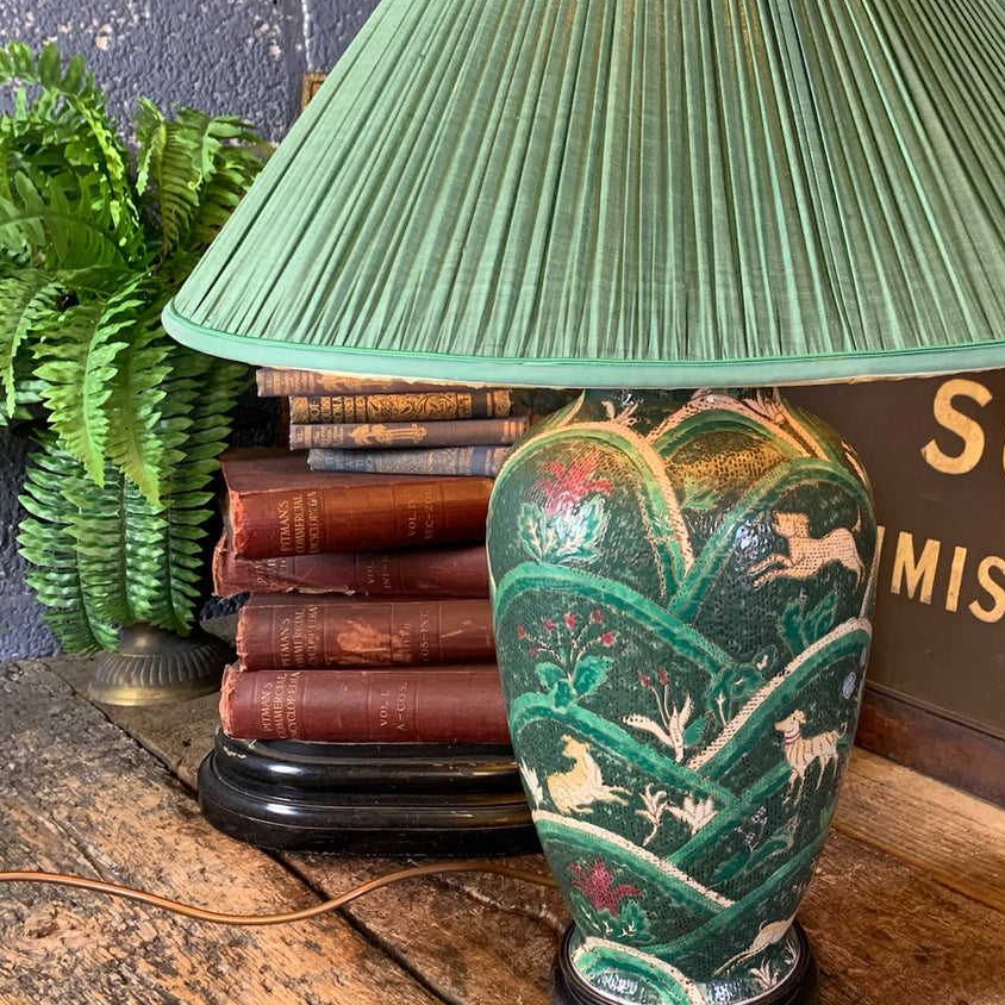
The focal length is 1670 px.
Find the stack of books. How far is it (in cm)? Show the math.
Location: (366, 599)
Opposite edges: (320, 842), (380, 381)
Size in the image = √((380 - 320)² + (842 - 381)²) = 465 px
Physical size ≈ 32.1 cm
Distance from the camera = focal length × physical size / size in the image = 1670 × 32.1 / 465 = 115.3 cm
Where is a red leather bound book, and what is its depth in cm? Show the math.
Location: (369, 704)
Opposite edges: (222, 704), (501, 707)
Size in the image = √((501 - 222)² + (707 - 704)²) = 279 px
Physical size ≈ 18.9 cm
Distance from the camera = focal length × physical size / size in the image = 1670 × 18.9 / 279 = 113.1 cm
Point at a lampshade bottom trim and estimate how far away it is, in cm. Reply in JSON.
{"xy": [693, 373], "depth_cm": 65.8}
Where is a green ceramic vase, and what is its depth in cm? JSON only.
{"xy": [682, 678], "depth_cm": 82.9}
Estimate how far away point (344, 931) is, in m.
1.04
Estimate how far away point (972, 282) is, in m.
0.69
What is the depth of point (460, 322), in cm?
66.8
